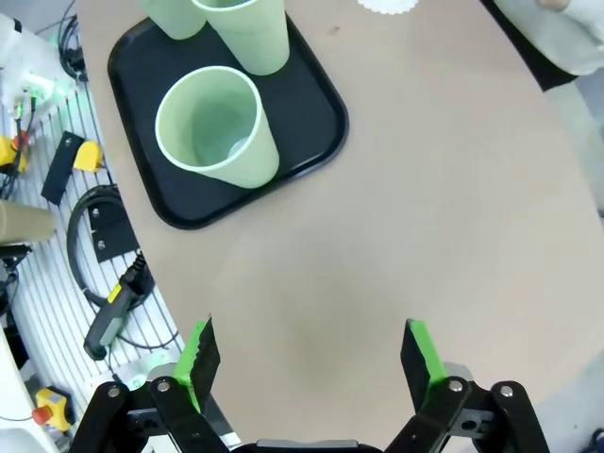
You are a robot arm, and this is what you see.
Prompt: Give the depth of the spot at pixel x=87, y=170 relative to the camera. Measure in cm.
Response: 55.8 cm

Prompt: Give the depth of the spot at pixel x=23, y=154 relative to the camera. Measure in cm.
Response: 58.1 cm

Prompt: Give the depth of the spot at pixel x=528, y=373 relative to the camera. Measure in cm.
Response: 37.0 cm

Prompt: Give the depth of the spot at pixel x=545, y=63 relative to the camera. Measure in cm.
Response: 49.8 cm

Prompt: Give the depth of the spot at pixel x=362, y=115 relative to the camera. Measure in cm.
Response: 39.1 cm

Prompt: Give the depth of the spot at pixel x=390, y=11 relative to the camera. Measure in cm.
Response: 38.9 cm

